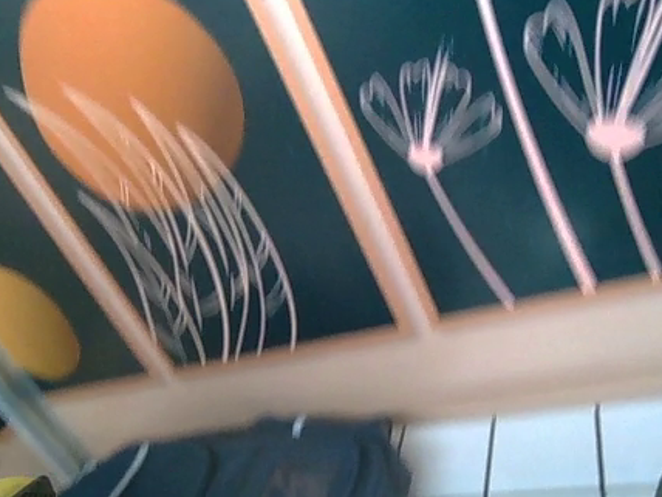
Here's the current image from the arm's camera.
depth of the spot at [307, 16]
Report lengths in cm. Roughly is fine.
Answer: 50
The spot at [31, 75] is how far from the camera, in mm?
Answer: 598
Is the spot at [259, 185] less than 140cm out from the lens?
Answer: Yep.
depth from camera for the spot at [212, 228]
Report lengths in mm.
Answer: 632
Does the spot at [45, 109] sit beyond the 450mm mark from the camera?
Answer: Yep.
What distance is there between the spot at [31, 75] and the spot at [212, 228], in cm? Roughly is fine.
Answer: 22
